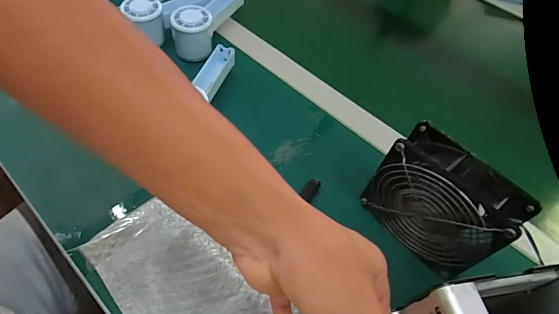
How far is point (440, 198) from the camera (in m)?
0.34
